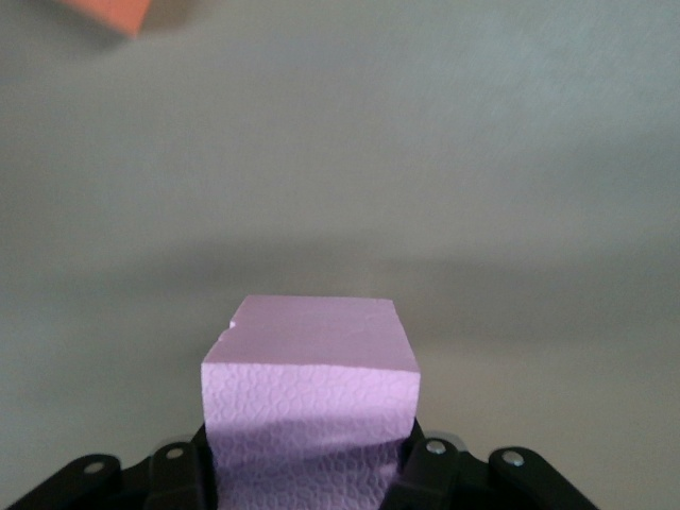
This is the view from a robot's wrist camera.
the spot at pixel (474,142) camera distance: 9.5 inches
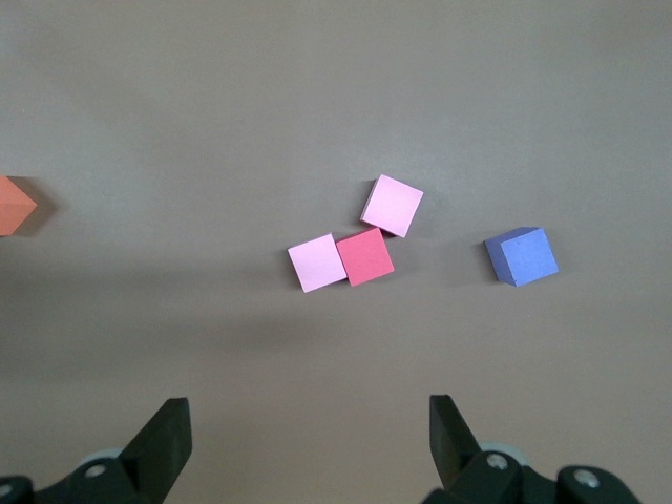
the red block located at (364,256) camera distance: 20.4 inches
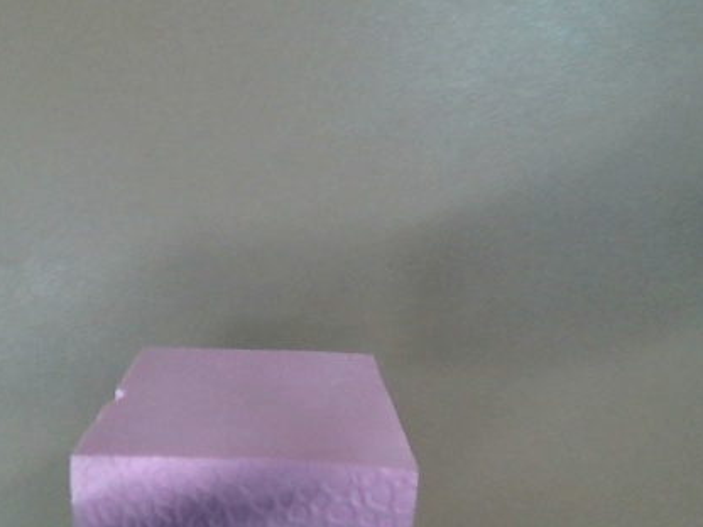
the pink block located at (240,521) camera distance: 4.5 inches
